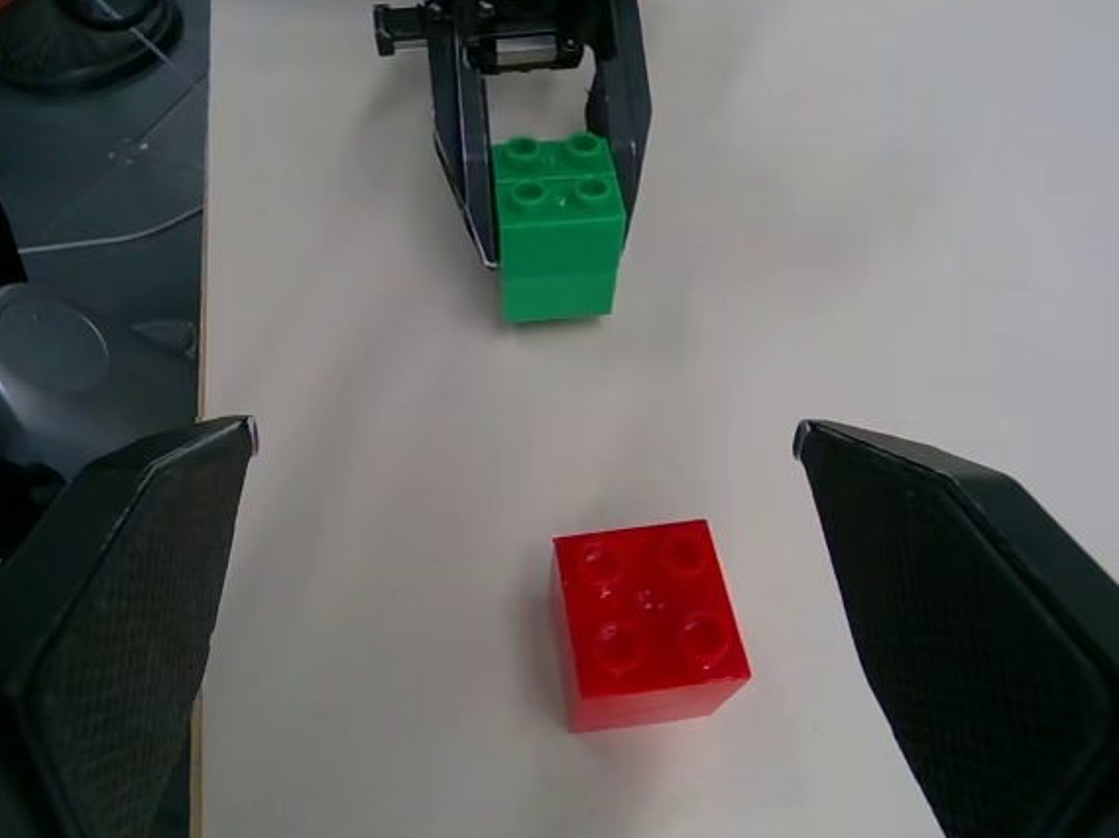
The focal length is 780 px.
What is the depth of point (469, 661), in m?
0.168
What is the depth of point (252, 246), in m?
0.243
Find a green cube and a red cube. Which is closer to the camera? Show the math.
Green cube: pixel (557, 229), depth: about 18.5 cm
Red cube: pixel (646, 622), depth: about 13.6 cm
Depths: 13.6 < 18.5
Answer: red cube
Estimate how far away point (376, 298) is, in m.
0.226
